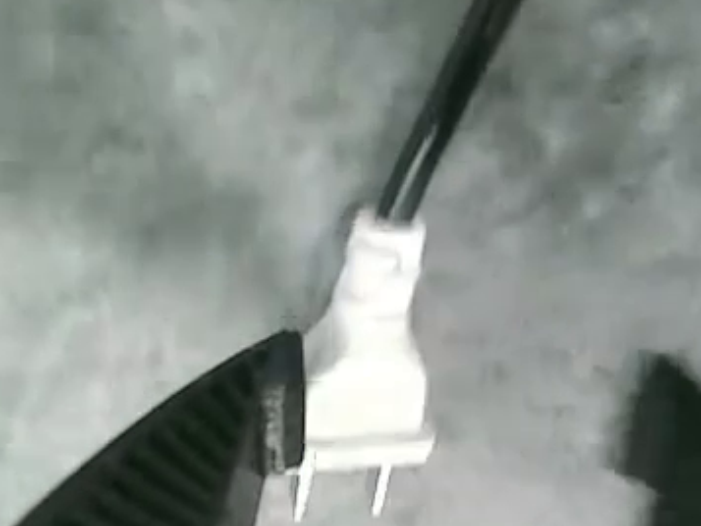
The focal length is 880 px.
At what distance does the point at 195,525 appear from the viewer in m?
0.095

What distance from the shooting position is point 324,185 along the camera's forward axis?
0.117 metres

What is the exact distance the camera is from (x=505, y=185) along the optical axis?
4.72 inches

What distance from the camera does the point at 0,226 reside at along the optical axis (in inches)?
4.57

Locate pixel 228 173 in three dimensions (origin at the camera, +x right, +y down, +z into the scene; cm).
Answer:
(-1.6, -1.2, 11.5)

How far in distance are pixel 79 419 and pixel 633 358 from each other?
3.45 inches

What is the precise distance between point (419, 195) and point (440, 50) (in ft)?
0.068

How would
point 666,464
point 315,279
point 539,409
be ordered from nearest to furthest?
point 666,464
point 315,279
point 539,409

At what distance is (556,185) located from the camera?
12.1 cm

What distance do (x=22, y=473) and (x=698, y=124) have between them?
0.115 m

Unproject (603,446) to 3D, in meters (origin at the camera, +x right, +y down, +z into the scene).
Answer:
(0.044, 0.032, 0.156)

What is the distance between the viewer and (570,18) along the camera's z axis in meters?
0.106

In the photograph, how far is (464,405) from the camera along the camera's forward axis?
146 mm

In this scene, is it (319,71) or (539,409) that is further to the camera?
(539,409)

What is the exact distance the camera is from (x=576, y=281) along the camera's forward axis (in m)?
0.132

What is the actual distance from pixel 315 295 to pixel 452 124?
3.3cm

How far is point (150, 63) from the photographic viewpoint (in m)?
0.104

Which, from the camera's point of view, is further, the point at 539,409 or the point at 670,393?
the point at 539,409

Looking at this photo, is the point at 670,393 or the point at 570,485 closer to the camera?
the point at 670,393

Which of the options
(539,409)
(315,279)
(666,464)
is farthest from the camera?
(539,409)

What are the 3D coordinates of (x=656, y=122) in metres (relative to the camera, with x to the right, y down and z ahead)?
(0.041, -0.019, 0.116)

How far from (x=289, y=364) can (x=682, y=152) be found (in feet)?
0.199
